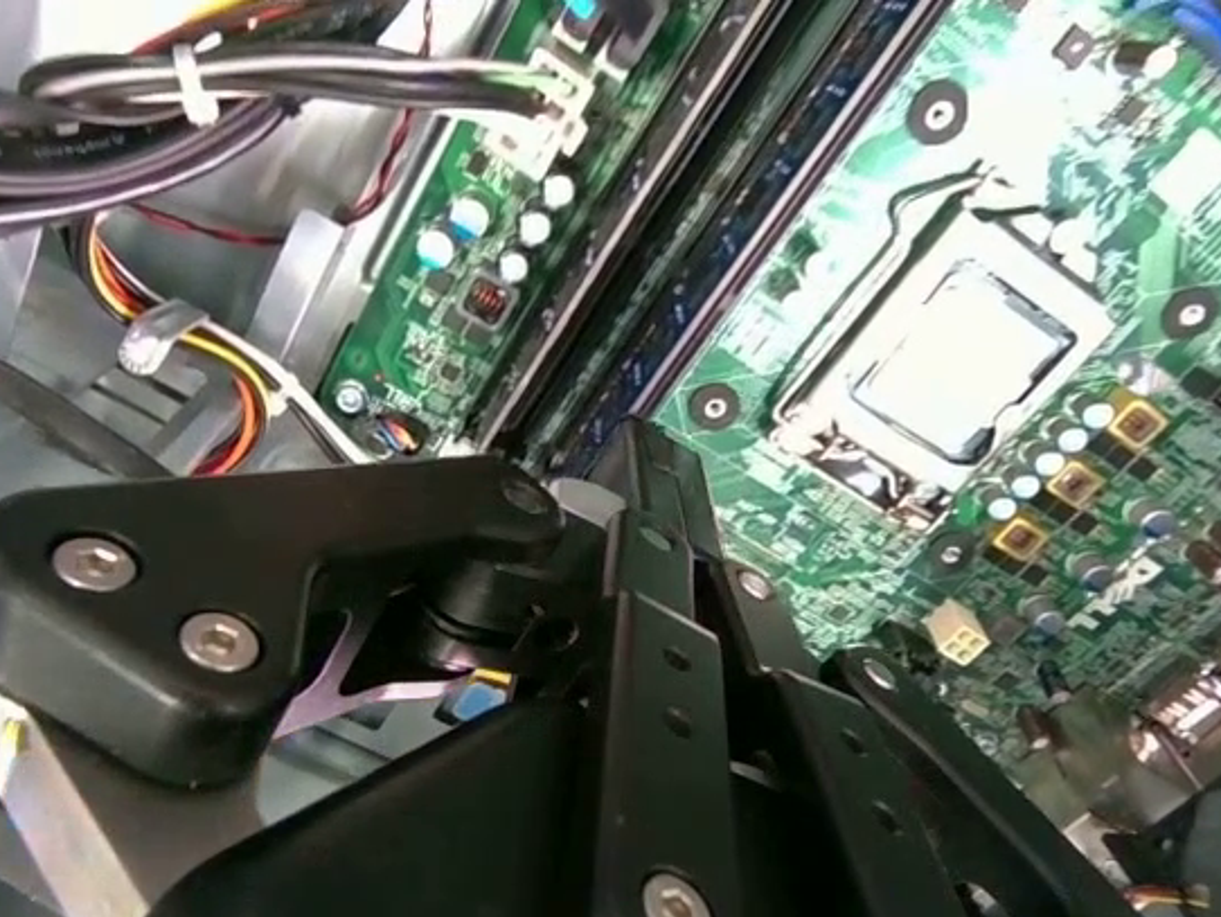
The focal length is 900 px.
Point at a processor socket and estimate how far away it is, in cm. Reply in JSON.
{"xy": [967, 325], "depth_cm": 19.3}
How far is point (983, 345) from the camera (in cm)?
19.5
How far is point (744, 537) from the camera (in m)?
0.229
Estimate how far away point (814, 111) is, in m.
0.167
